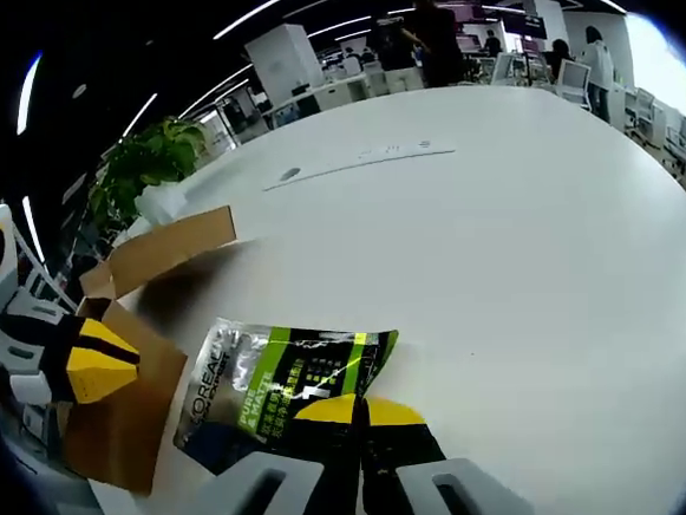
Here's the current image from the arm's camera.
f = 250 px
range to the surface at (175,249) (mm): 187
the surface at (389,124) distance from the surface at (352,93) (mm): 2650
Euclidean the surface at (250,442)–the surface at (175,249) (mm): 168
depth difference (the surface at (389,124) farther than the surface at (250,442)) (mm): 327
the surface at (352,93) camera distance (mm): 2488
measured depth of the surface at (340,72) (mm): 4038
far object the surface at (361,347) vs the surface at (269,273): surface at (269,273)
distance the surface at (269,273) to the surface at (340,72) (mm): 5368
